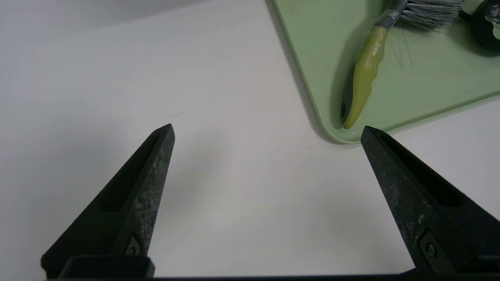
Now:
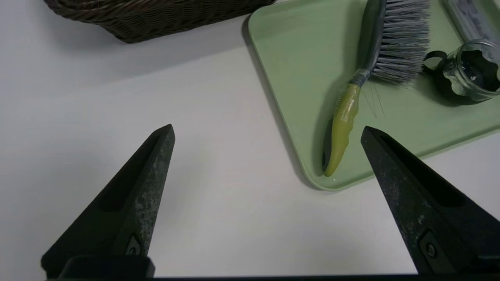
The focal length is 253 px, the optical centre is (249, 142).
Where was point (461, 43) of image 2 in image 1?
out of view
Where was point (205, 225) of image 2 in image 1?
[214, 177]
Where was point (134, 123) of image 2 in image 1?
[137, 68]
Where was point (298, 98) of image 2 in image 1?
[316, 44]
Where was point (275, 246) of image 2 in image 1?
[288, 200]
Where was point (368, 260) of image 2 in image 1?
[386, 217]
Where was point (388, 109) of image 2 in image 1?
[415, 58]
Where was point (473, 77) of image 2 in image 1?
out of view
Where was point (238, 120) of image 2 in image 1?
[250, 67]
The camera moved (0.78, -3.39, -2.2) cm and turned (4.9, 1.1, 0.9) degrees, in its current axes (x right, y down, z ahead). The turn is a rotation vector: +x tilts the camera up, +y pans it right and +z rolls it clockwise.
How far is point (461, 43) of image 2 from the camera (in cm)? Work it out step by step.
In image 1: out of view, so can't triangulate
Depth by eye: about 37.1 cm
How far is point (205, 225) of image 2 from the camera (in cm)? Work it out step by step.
In image 1: (214, 177)
Lens distortion: small
Without the rotation = (214, 177) rotated by (-4.9, -1.1, -0.9) degrees = (209, 200)
Disparity in y = 200 - 225 = -25 px
Pixels from centre = 200 - 142 = 58 px
Depth = (focal length * move down - pixels from centre * move ahead) / disparity = (253 * (-3.39) - 58 * (-2.2)) / (-25) = (-857.67 - (-127.6)) / (-25) = -730.07 / (-25) = 29.2 cm
